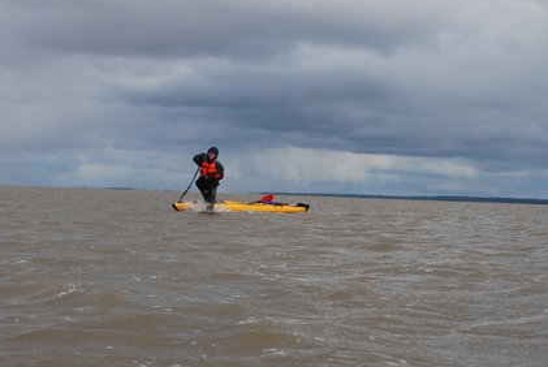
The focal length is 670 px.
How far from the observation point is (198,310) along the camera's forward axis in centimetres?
901

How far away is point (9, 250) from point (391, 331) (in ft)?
32.4

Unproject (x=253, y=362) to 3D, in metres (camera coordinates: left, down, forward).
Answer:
(0.20, 1.78, 6.62)

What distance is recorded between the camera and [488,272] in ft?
45.9

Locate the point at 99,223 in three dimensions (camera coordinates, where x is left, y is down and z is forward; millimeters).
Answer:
(6746, 1561, 26162)

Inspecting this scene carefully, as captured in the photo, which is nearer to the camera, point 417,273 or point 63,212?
point 417,273

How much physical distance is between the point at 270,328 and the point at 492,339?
106 inches

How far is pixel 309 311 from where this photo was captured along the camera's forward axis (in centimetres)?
918

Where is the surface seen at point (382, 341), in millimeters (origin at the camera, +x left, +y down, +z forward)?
(-1248, 1830, 7715)

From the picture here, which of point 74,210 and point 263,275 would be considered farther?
point 74,210

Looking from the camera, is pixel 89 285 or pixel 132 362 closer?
pixel 132 362

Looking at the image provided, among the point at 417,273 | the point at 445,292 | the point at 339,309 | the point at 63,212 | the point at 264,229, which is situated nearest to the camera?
the point at 339,309

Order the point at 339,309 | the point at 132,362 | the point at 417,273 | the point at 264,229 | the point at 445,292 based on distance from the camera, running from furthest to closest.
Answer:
the point at 264,229
the point at 417,273
the point at 445,292
the point at 339,309
the point at 132,362

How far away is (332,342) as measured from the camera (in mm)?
7519

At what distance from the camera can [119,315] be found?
8.45 meters

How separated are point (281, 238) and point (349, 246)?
2708 millimetres

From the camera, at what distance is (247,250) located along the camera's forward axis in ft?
55.5

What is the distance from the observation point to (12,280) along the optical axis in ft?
35.5

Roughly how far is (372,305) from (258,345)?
3.02 metres

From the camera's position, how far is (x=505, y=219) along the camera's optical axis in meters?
49.6

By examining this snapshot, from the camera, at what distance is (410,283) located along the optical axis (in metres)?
12.1

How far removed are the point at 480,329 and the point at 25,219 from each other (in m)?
22.2

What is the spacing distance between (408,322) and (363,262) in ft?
20.8
